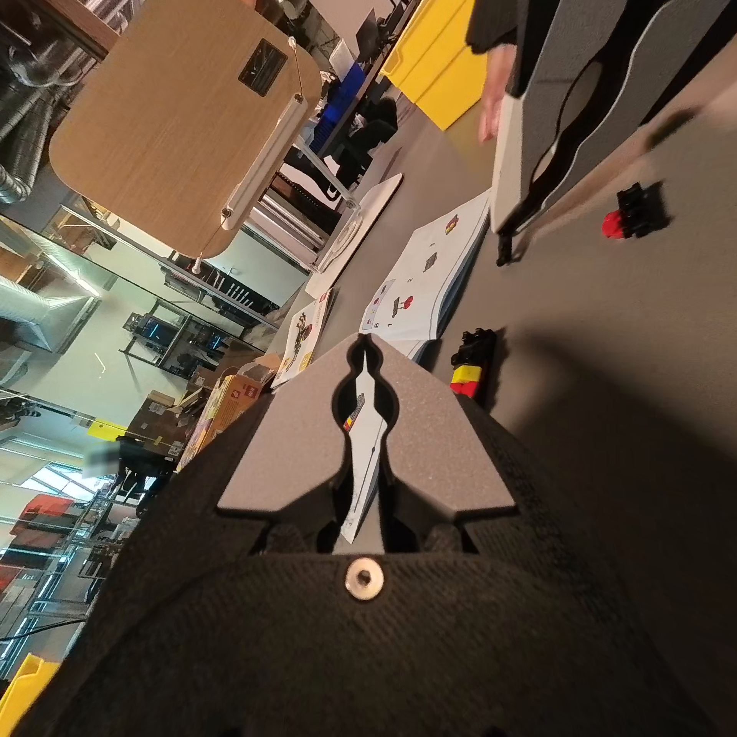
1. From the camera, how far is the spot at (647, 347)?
11 centimetres
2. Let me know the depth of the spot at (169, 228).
42 centimetres
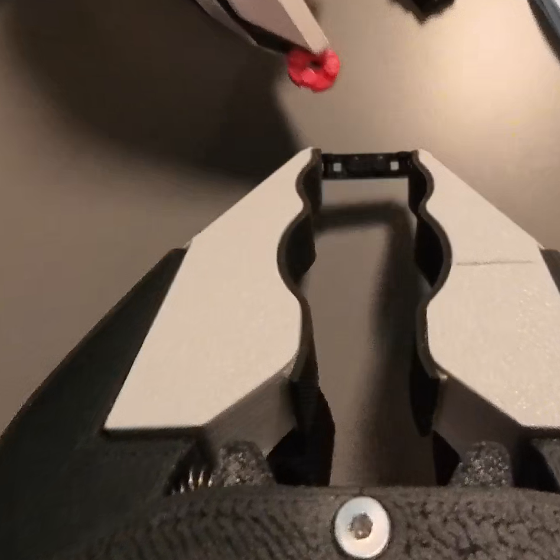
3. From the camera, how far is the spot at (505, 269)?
8 centimetres
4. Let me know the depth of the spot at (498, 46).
16 centimetres
